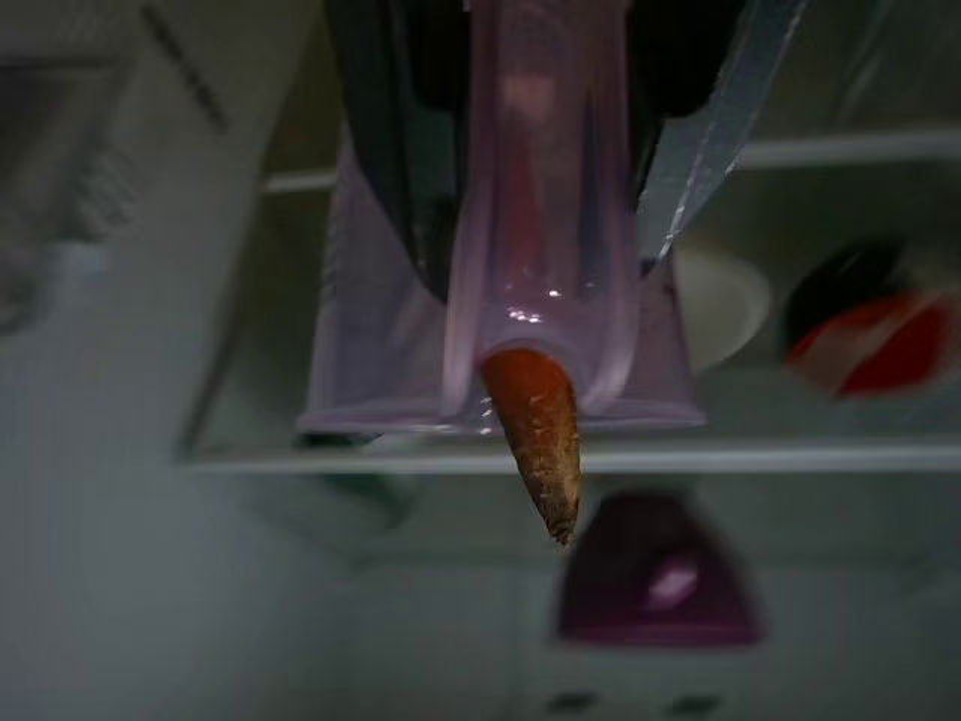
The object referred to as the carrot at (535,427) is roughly 2.2 cm long.
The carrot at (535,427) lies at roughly 7.0 cm from the camera.
